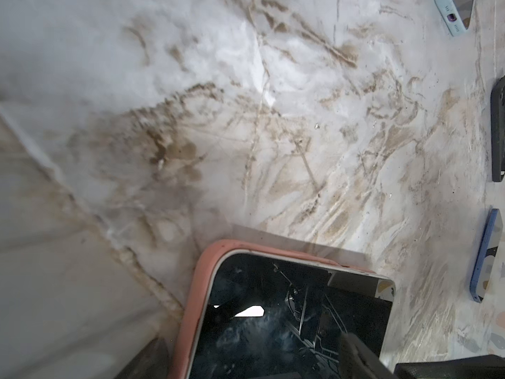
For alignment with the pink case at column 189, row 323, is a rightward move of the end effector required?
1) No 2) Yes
1)
